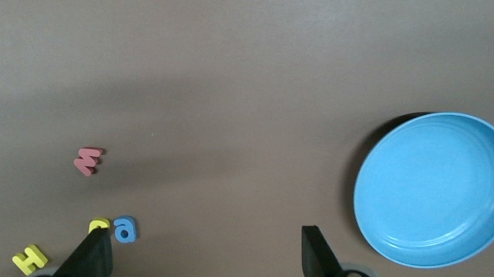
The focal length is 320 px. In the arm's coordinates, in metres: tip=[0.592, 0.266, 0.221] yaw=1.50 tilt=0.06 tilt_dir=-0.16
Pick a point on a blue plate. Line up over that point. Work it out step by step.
Blue plate: pixel (424, 188)
Where the gripper would land: (218, 130)
Gap right in the image ≈ 0.253 m
Gap up in the image ≈ -0.077 m
Image right, in the arm's axes = (cos(yaw), sin(yaw)) = (cos(1.50), sin(1.50)) = (0.071, 0.997)
Image up, in the arm's axes = (-sin(yaw), cos(yaw)) = (-0.997, 0.071)
Move = gap right * image right + gap up * image up = 0.253 * (0.071, 0.997) + (-0.077) * (-0.997, 0.071) = (0.095, 0.247) m
Goal = tip + move = (0.592, 0.266) + (0.095, 0.247) = (0.687, 0.513) m
Length of the move = sqrt(0.095^2 + 0.247^2) = 0.265 m
Already lined up (within 0.02 m)? 0.265 >= 0.02, so no
